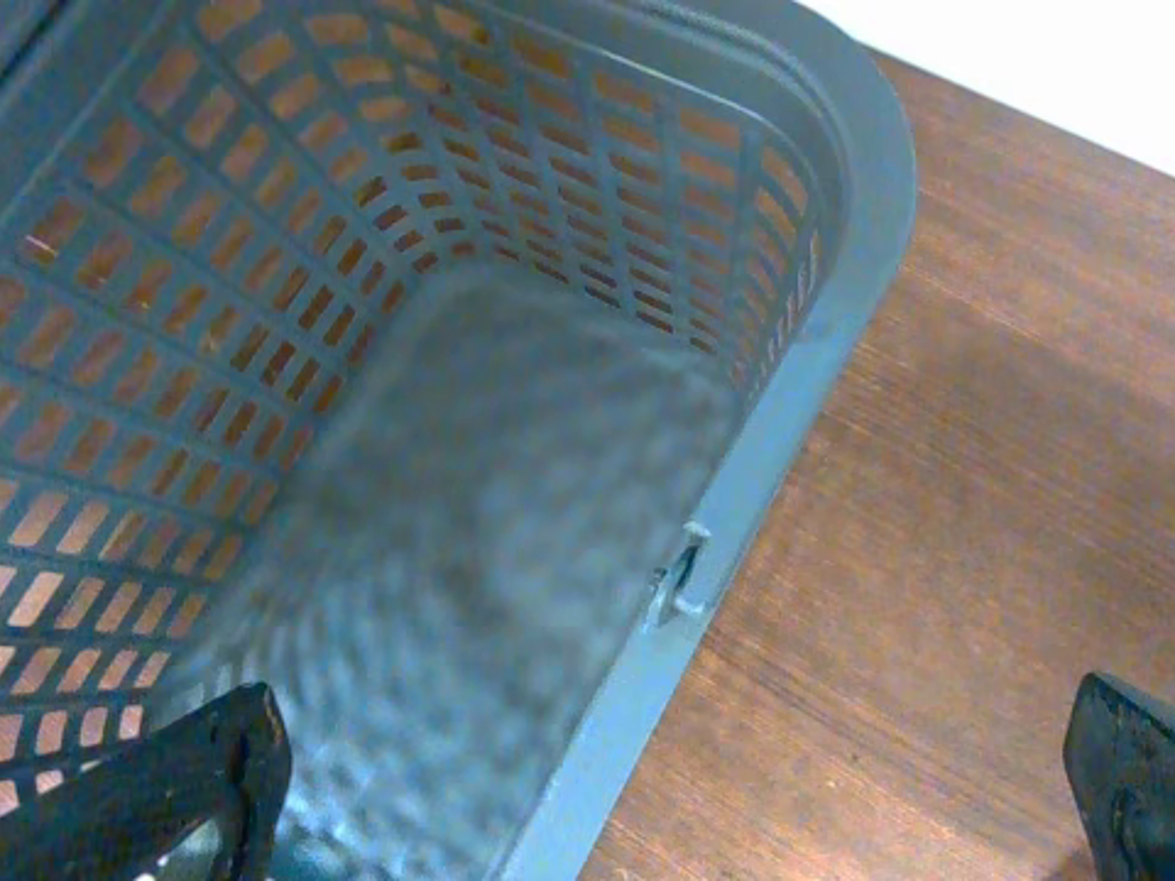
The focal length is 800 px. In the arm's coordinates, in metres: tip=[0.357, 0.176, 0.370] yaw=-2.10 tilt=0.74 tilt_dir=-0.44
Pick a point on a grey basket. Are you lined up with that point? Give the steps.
Grey basket: pixel (537, 211)
Spot straight below the gripper: (733, 681)
Offset right in the image ≈ -0.099 m
Offset up in the image ≈ 0.237 m
Image right, in the arm's axes = (cos(yaw), sin(yaw)) = (cos(-2.10), sin(-2.10)) = (-0.505, -0.863)
Image up, in the arm's axes = (-sin(yaw), cos(yaw)) = (0.863, -0.505)
Move = offset right × image right + offset up × image up = -0.099 × (-0.505, -0.863) + 0.237 × (0.863, -0.505) = (0.255, -0.034) m
Target = tip + move = (0.357, 0.176) + (0.255, -0.034) = (0.612, 0.142) m
Distance to move = √(0.255² + (-0.034)²) = 0.257 m
Lined up (within 0.02 m)? 0.257 ≥ 0.02, so no
